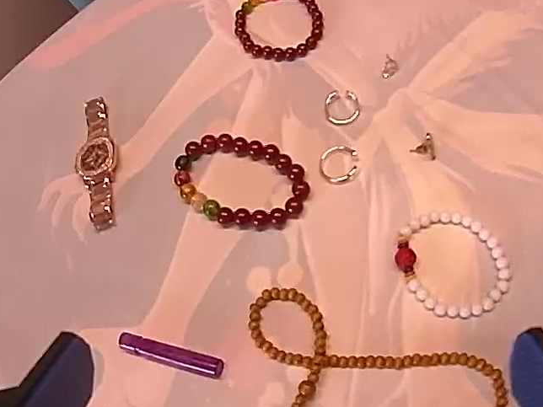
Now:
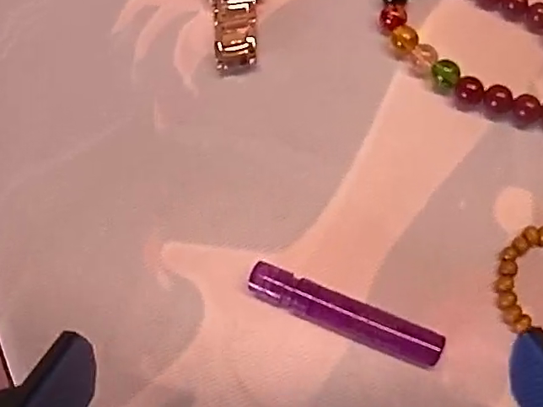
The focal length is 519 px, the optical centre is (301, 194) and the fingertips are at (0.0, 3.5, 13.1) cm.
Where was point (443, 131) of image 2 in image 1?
[216, 241]
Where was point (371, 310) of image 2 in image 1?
[184, 351]
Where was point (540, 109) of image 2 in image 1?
[267, 217]
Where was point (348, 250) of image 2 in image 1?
[170, 319]
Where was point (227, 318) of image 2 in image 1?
[115, 365]
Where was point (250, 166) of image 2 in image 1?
[117, 281]
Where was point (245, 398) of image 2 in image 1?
out of view
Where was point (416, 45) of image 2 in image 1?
[194, 194]
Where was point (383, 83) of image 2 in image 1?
[181, 219]
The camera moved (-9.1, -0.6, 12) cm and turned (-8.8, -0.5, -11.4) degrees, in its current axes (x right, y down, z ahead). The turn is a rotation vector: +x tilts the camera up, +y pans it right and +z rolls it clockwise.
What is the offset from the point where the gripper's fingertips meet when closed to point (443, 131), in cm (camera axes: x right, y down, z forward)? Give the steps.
In image 1: (216, 241)
Lens distortion: small
Without the rotation = (216, 241) rotated by (8.8, 0.5, 11.4) degrees = (221, 144)
Disparity in x = 221 - 443 = -222 px
Pixels from centre = 221 - 301 = -80 px
Depth = (focal length · move right - pixels from centre · move ahead) / disparity = (519 · (-9.1) - (-80) · 12) / (-222) = (-4722.9 - (-960)) / (-222) = -3762.9 / (-222) = 16.9 cm
Right of the camera ≈ 4.8 cm
Down from the camera ≈ -2.2 cm
From the fingertips = (right, down, depth) - fingertips = (4.8, -2.2, 16.9) - (0.0, 3.5, 13.1) = (4.8, -5.7, 3.8) cm
If I closed now, would that point be between the fingertips? no
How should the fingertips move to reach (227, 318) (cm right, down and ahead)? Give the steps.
In image 1: (115, 365)
Lens distortion: too large to triangulate
Estimated depth ≈ 15.6 cm
Right of the camera = (x - centre x) · depth / focal length = (227 - 301) · 15.6 / 519 = -2.2 cm
Down from the camera = (y - centre y) · depth / focal length = (318 - 194) · 15.6 / 519 = 3.7 cm
From the fingertips = (right, down, depth) - fingertips = (-2.2, 3.7, 15.6) - (0.0, 3.5, 13.1) = (-2.2, 0.2, 2.5) cm
If I closed now, would that point be between the fingertips? no
